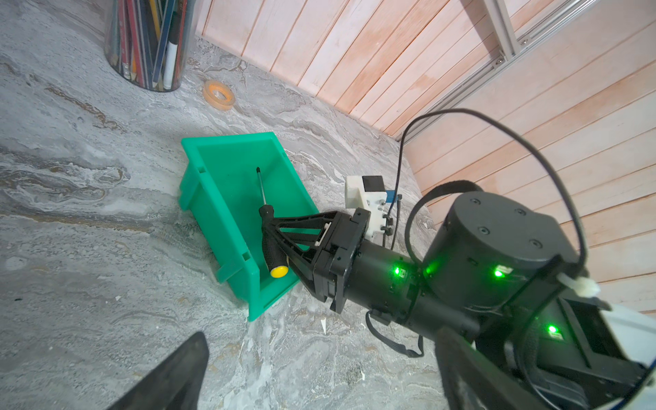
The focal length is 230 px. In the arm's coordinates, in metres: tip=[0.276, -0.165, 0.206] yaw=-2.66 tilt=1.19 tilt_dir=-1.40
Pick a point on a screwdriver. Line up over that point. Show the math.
Screwdriver: at (271, 250)
Where the gripper would land: (195, 367)
Offset right in the picture: about 0.027 m
Offset up in the picture: about 0.092 m
Picture right, in the arm's axes = (cos(yaw), sin(yaw)) = (cos(-2.66), sin(-2.66)) = (-0.886, -0.463)
Picture up, in the arm's axes = (-sin(yaw), cos(yaw)) = (0.463, -0.886)
Move = offset right * picture right + offset up * picture up = 0.027 * (-0.886, -0.463) + 0.092 * (0.463, -0.886) = (0.019, -0.094) m
Goal = tip + move = (0.276, -0.165) + (0.019, -0.094) = (0.295, -0.259) m
Distance to move = sqrt(0.019^2 + (-0.094)^2) = 0.096 m
Lined up before the move (within 0.02 m)? 0.096 >= 0.02, so no
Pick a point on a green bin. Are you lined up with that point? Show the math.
Green bin: at (213, 198)
Where the gripper would land: (195, 367)
Offset right in the picture: about -0.040 m (as if seen from straight overhead; perspective puts the point's pixel right of the landing spot)
Offset up in the picture: about 0.122 m
Picture right, in the arm's axes = (cos(yaw), sin(yaw)) = (cos(-2.66), sin(-2.66)) = (-0.886, -0.463)
Picture up, in the arm's axes = (-sin(yaw), cos(yaw)) = (0.463, -0.886)
Move = offset right * picture right + offset up * picture up = -0.040 * (-0.886, -0.463) + 0.122 * (0.463, -0.886) = (0.092, -0.090) m
Goal = tip + move = (0.276, -0.165) + (0.092, -0.090) = (0.368, -0.255) m
Distance to move = sqrt(0.092^2 + (-0.090)^2) = 0.129 m
Lined up (within 0.02 m)? 0.129 >= 0.02, so no
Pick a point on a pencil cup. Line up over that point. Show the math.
Pencil cup: at (148, 46)
Where the gripper would land: (195, 367)
Offset right in the picture: about -0.152 m
Offset up in the picture: about 0.288 m
Picture right, in the arm's axes = (cos(yaw), sin(yaw)) = (cos(-2.66), sin(-2.66)) = (-0.886, -0.463)
Picture up, in the arm's axes = (-sin(yaw), cos(yaw)) = (0.463, -0.886)
Move = offset right * picture right + offset up * picture up = -0.152 * (-0.886, -0.463) + 0.288 * (0.463, -0.886) = (0.268, -0.185) m
Goal = tip + move = (0.276, -0.165) + (0.268, -0.185) = (0.544, -0.350) m
Distance to move = sqrt(0.268^2 + (-0.185)^2) = 0.326 m
Lined up before the move (within 0.02 m)? 0.326 >= 0.02, so no
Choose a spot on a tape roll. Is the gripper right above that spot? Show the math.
Tape roll: at (218, 95)
Where the gripper would land: (195, 367)
Offset right in the picture: about -0.071 m (as if seen from straight overhead; perspective puts the point's pixel right of the landing spot)
Offset up in the picture: about 0.348 m
Picture right, in the arm's axes = (cos(yaw), sin(yaw)) = (cos(-2.66), sin(-2.66)) = (-0.886, -0.463)
Picture up, in the arm's axes = (-sin(yaw), cos(yaw)) = (0.463, -0.886)
Move = offset right * picture right + offset up * picture up = -0.071 * (-0.886, -0.463) + 0.348 * (0.463, -0.886) = (0.224, -0.275) m
Goal = tip + move = (0.276, -0.165) + (0.224, -0.275) = (0.500, -0.440) m
Distance to move = sqrt(0.224^2 + (-0.275)^2) = 0.355 m
Lined up (within 0.02 m)? 0.355 >= 0.02, so no
